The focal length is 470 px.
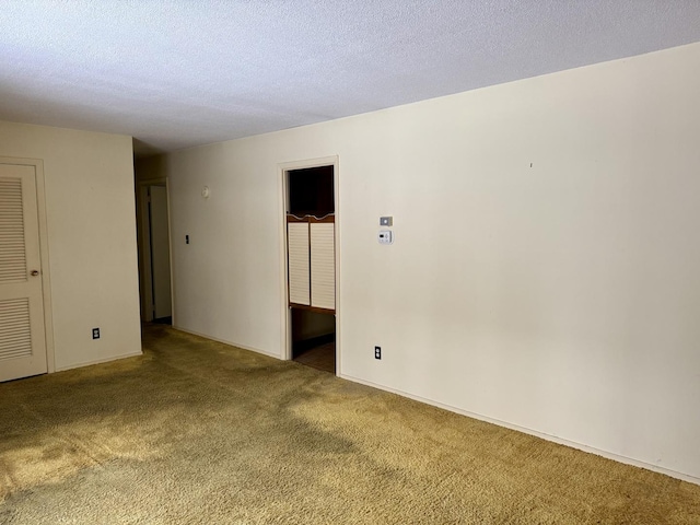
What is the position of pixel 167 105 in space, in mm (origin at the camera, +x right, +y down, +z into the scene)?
(-1377, -1186, 3574)

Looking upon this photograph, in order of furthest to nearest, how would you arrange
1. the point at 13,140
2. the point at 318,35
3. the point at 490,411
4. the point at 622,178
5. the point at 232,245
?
1. the point at 232,245
2. the point at 13,140
3. the point at 490,411
4. the point at 622,178
5. the point at 318,35

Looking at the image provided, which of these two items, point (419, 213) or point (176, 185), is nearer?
point (419, 213)

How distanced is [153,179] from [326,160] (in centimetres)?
320

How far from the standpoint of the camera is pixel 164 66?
266 centimetres

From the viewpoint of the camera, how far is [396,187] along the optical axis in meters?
3.76

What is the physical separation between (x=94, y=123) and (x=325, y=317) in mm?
3223

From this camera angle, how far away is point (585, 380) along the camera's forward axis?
112 inches

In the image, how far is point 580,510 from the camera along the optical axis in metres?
2.31

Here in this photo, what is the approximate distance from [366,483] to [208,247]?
3843 millimetres

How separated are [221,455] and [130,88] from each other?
2417 mm

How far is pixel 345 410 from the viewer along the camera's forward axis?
3553mm

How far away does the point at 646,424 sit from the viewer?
266cm

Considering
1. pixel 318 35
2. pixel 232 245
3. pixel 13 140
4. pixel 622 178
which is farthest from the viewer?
pixel 232 245

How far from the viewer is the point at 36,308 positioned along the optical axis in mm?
4422

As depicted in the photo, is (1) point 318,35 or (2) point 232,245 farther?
(2) point 232,245

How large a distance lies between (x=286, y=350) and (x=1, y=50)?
336 cm

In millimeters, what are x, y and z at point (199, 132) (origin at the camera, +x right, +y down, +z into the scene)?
(-1512, -1303, 4754)

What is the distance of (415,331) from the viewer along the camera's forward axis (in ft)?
12.2

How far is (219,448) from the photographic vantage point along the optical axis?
9.73 ft

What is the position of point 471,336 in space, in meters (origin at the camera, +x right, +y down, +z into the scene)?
(0.87, 0.53, 3.37)

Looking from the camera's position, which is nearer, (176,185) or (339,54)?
(339,54)

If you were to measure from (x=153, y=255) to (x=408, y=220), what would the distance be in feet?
14.8
